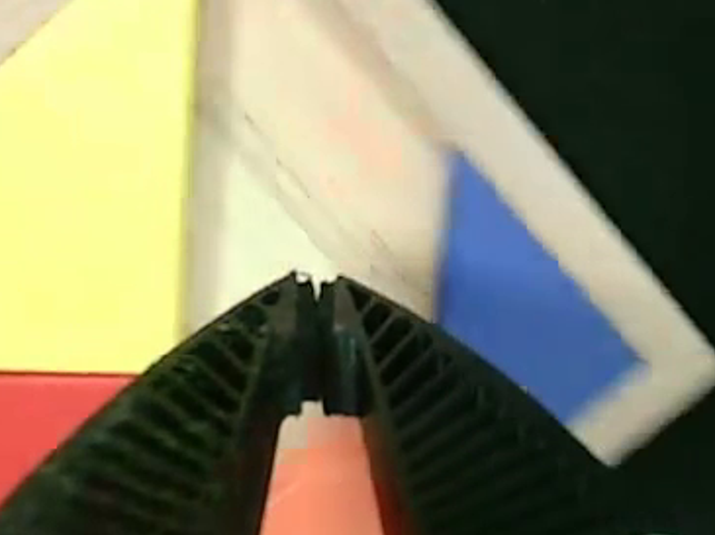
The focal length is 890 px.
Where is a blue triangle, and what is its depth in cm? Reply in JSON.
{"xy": [508, 300], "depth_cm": 14.2}
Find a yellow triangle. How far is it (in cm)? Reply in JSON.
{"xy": [16, 245], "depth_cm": 13.1}
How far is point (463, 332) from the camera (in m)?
0.143
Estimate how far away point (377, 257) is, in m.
0.141
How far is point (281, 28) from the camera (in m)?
0.129
